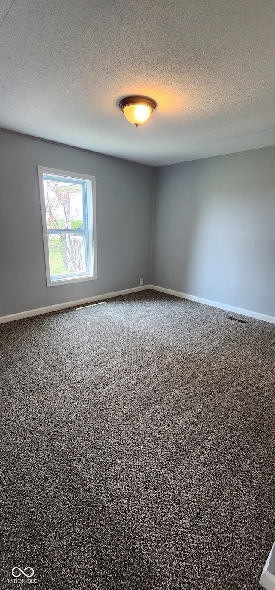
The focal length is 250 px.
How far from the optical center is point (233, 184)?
3.71m

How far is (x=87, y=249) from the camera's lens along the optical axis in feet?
13.5

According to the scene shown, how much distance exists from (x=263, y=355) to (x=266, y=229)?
71.5 inches

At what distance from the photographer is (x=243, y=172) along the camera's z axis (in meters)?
3.58

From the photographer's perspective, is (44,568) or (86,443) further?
(86,443)

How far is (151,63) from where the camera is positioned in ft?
5.14

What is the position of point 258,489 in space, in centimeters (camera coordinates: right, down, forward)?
(67, 108, 137)

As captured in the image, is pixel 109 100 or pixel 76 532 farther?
pixel 109 100

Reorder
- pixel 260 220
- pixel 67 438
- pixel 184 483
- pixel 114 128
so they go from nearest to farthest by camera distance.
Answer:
pixel 184 483
pixel 67 438
pixel 114 128
pixel 260 220

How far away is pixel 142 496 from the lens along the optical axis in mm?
1312

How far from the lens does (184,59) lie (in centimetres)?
152

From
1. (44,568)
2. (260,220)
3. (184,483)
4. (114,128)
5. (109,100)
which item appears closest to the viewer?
(44,568)

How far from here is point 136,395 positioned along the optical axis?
2.05 meters

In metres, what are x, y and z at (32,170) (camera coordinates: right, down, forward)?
(-1.38, -1.62, 3.21)

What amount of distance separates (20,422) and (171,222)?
3934mm

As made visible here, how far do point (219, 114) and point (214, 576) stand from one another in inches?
123

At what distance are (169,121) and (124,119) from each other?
17.6 inches

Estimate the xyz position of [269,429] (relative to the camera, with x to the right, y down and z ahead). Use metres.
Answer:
(0.95, 0.96, 1.77)

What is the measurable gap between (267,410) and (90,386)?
145 centimetres

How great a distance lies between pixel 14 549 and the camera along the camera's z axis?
1.07m

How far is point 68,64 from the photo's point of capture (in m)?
1.61

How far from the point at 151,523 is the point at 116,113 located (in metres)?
3.01

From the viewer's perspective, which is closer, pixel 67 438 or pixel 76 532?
pixel 76 532
